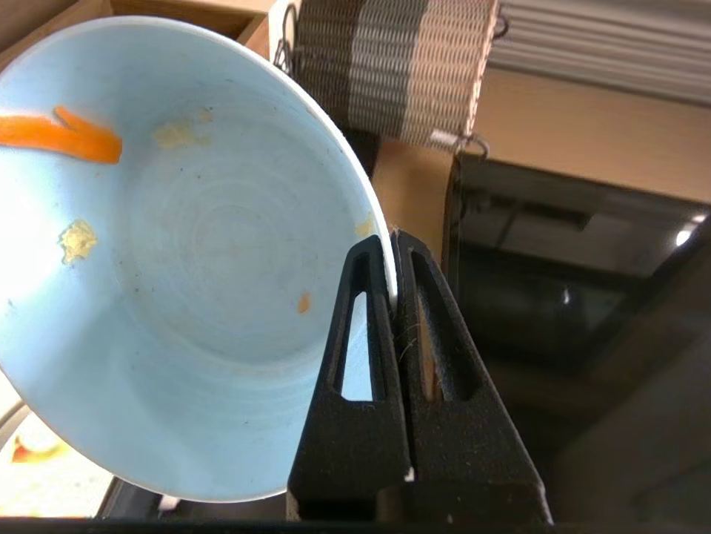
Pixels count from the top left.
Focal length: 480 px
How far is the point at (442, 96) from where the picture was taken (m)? 0.870 meters
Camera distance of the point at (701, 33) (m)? 1.337 meters
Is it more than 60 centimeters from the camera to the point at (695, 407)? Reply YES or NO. YES
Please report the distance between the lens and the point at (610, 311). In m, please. 0.849 meters
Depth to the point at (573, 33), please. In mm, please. 1397 millimeters
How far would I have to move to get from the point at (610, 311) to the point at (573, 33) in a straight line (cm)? 96.1 centimeters
